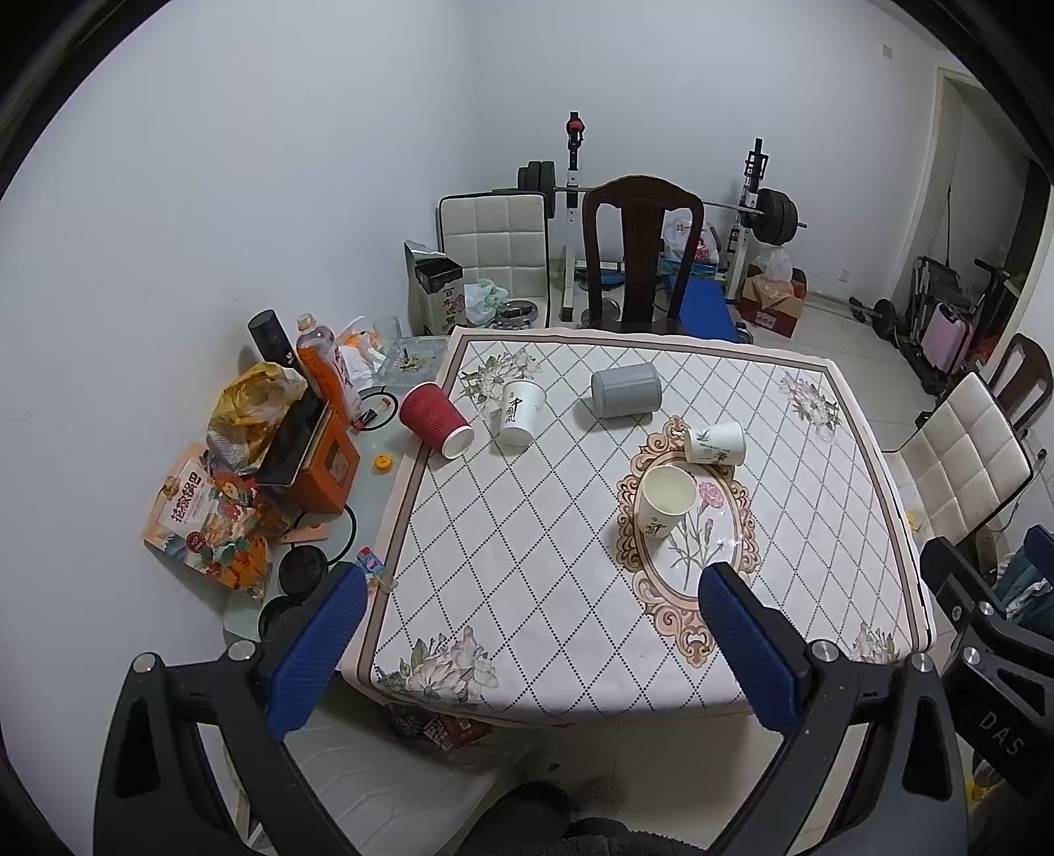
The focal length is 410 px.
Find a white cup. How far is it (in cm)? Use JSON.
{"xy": [667, 488], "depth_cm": 48.0}
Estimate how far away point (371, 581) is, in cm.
49.5
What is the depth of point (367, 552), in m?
0.520
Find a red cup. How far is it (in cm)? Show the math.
Location: (426, 411)
Endpoints: (407, 393), (467, 447)
Apparent size = sqrt((467 - 407)^2 + (447 - 393)^2) = 81 px
Physical size ≈ 12.6 cm
Distance = focal length * physical size / apparent size = 410 * 12.6 / 81 = 63.8 cm
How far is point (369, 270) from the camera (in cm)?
90.9
